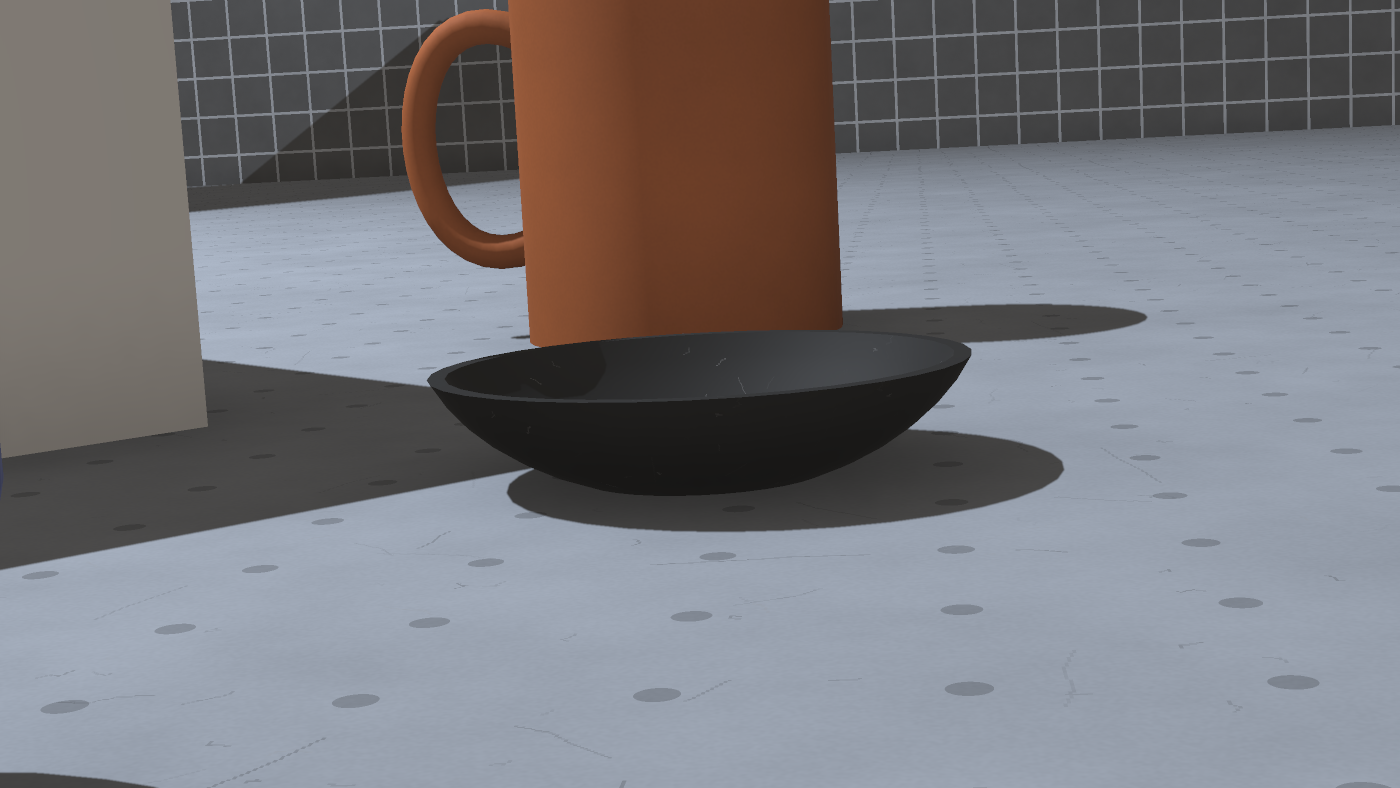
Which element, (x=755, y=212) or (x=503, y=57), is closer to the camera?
(x=755, y=212)

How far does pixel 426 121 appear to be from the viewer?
1.873 ft

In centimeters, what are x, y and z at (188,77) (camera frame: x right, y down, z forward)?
(-78.3, -48.4, 301.3)

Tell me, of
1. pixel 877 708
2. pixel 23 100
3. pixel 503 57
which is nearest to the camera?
pixel 877 708

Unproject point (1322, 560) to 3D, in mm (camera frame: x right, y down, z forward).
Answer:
(80, 21, 254)

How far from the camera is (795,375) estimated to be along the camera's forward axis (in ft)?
1.223

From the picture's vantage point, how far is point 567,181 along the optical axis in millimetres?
528

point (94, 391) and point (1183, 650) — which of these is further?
point (94, 391)

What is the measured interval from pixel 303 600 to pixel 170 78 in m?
0.192

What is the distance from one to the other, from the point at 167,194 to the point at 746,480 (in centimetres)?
17.0

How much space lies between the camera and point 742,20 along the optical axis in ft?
1.692

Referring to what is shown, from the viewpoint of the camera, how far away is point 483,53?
9.708 feet

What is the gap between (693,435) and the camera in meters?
0.298

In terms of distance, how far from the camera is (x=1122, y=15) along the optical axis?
2.852 metres

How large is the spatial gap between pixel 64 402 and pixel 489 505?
0.131 m

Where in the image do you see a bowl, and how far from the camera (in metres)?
(701, 427), 0.297 metres

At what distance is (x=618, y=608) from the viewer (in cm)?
24.9

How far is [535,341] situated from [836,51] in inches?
95.01
